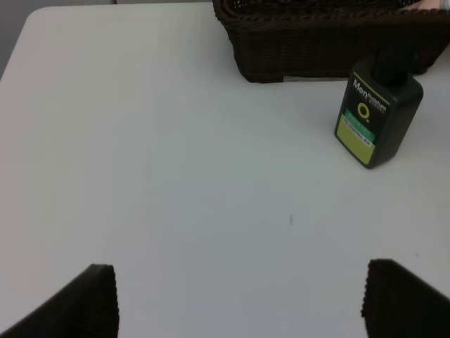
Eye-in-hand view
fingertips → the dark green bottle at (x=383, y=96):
11in
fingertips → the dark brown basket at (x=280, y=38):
15in
